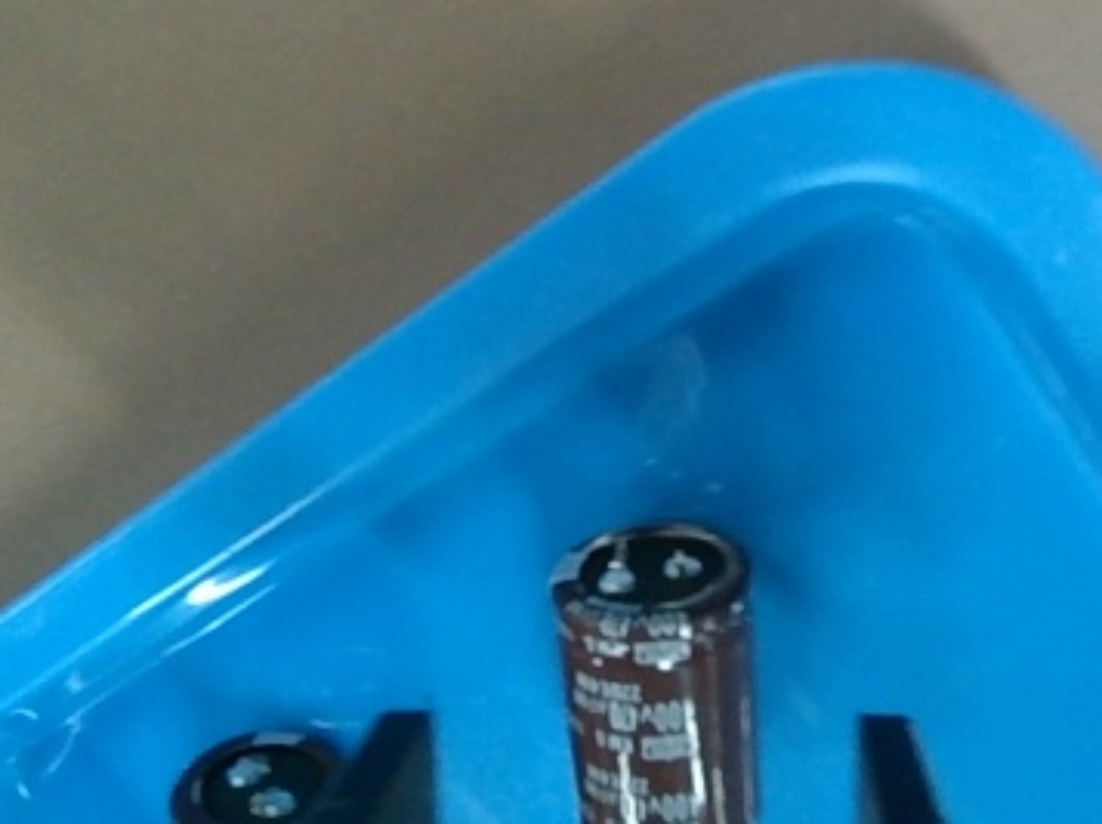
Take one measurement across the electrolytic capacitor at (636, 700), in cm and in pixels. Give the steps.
Physical size ~ 2.4 cm
Edges: (569, 705), (754, 693)
Size in the image = sqrt((754 - 569)**2 + (705 - 693)**2) = 185 px
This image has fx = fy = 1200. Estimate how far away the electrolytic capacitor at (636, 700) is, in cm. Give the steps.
Distance = focal length * physical size / size in the image = 1200 * 2.4 / 185 = 15.6 cm
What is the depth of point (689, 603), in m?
0.152
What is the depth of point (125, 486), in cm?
21.1
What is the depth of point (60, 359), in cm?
20.4
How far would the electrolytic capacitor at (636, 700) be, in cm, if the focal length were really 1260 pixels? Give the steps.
Distance = focal length * physical size / size in the image = 1260 * 2.4 / 185 = 16.3 cm
